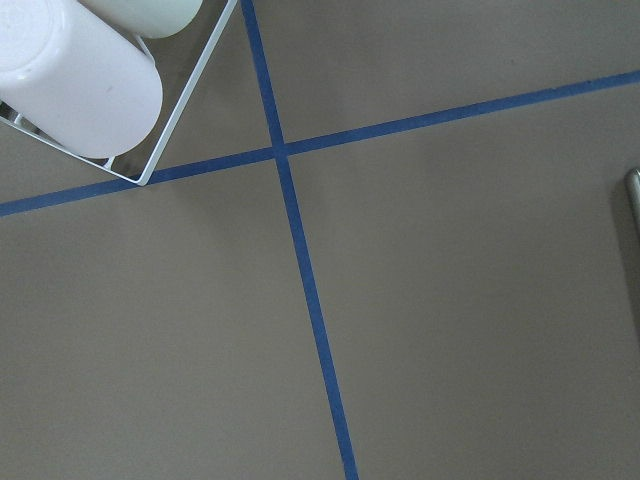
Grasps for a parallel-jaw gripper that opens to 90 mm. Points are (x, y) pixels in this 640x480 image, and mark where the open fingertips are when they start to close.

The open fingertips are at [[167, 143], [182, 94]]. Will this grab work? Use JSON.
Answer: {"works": false, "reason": "too_narrow"}

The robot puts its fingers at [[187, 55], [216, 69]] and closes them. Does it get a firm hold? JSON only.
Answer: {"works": false, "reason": "off_balance"}

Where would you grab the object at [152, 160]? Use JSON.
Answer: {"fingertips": [[159, 115], [188, 128]]}

